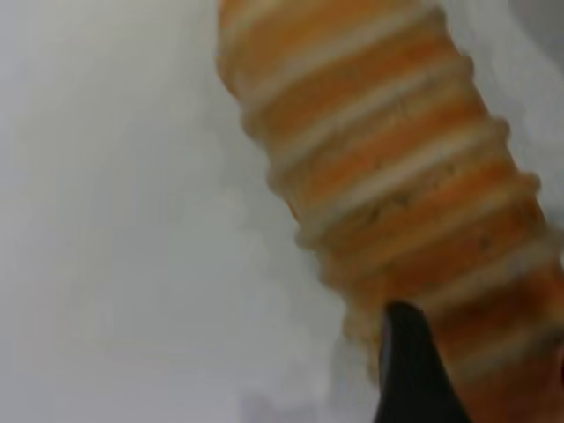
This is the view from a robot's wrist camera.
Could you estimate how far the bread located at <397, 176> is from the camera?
about 13.5 centimetres
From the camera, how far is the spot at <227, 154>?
about 19.2 centimetres
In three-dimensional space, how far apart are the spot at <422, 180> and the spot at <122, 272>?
about 11.8 centimetres
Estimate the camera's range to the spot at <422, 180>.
about 13.4 centimetres
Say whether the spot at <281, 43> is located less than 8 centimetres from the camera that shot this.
nope
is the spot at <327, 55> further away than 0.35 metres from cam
nope
